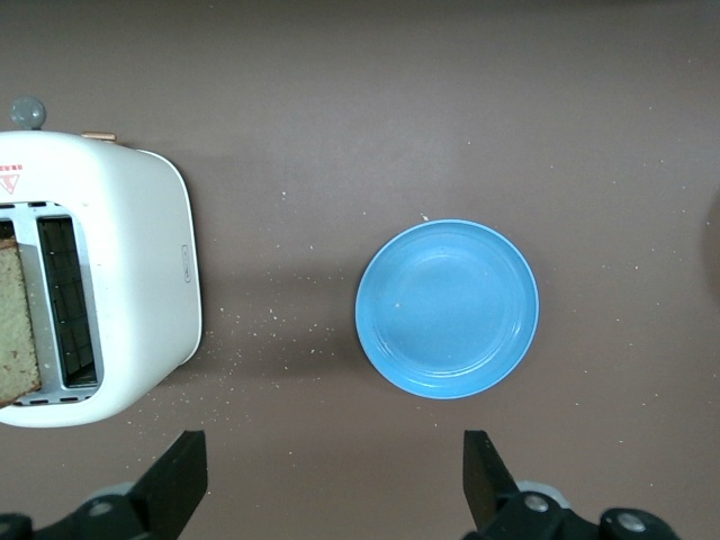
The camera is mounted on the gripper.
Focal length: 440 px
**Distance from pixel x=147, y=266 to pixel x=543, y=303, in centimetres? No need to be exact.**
Just about 41 cm.

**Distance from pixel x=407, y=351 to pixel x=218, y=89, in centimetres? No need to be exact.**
Just about 35 cm.

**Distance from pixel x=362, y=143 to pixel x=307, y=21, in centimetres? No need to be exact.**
Just about 13 cm.

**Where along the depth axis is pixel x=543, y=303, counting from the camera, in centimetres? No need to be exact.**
It's 50 cm away.

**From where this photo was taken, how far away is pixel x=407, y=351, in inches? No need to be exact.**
Pixel x=407, y=351 sits about 19 in away.

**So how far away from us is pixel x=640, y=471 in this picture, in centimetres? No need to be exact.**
I'd say 54 cm.

